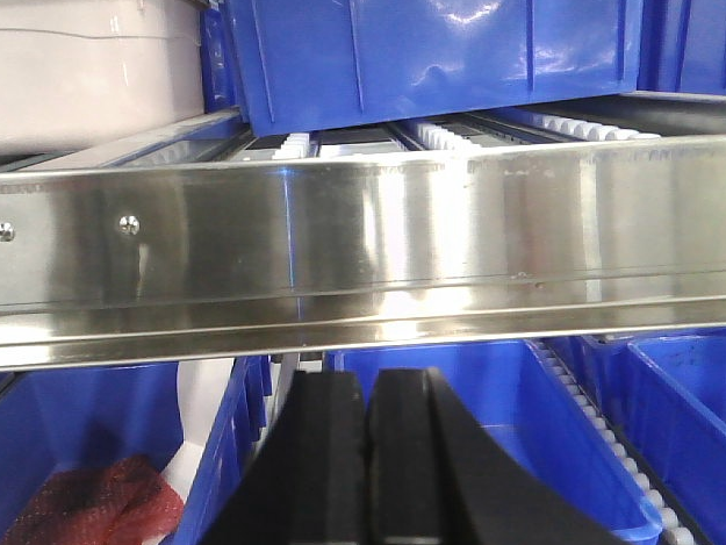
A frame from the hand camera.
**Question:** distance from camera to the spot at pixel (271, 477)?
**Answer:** Roughly 8.3 centimetres from the viewpoint.

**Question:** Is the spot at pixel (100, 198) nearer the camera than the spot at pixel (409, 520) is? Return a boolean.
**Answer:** false

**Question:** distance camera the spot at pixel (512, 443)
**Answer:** Around 93.0 centimetres.

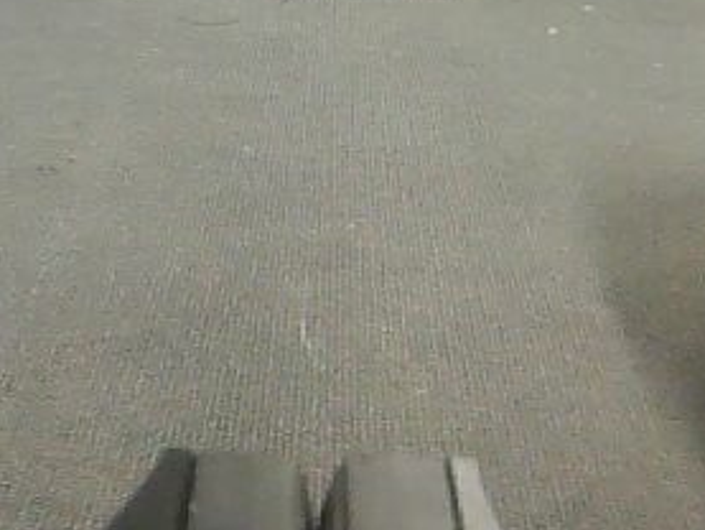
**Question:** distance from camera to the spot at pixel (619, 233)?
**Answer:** Roughly 53.7 centimetres from the viewpoint.

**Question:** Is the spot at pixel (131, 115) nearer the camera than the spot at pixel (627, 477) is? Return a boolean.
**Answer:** false

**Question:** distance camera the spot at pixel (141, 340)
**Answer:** Around 40.5 centimetres.

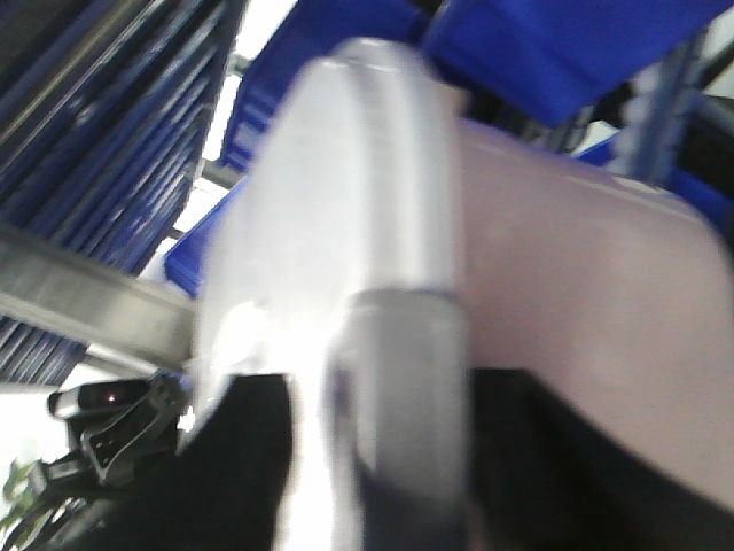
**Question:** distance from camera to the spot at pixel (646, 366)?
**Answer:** Roughly 13.9 centimetres from the viewpoint.

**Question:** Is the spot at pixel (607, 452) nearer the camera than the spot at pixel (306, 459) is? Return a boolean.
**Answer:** true

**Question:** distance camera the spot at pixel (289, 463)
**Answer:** Around 9.6 centimetres.

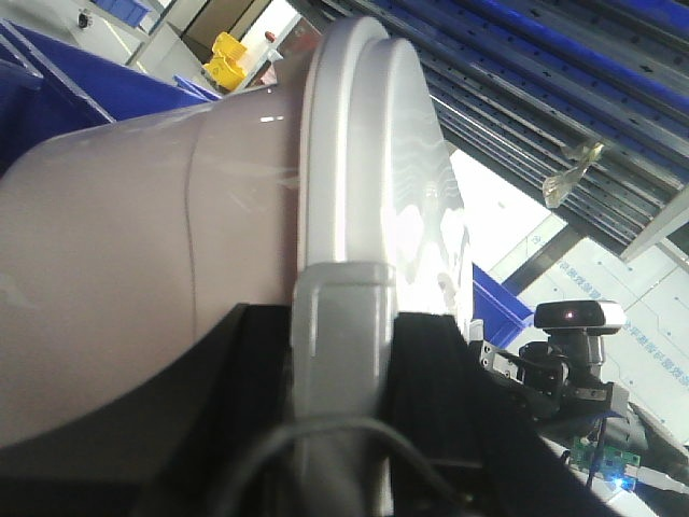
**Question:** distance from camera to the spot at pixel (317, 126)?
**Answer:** Roughly 11.6 centimetres from the viewpoint.

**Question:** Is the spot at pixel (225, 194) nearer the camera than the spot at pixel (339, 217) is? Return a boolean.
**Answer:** false

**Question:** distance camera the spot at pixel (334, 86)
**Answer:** Around 11.8 centimetres.

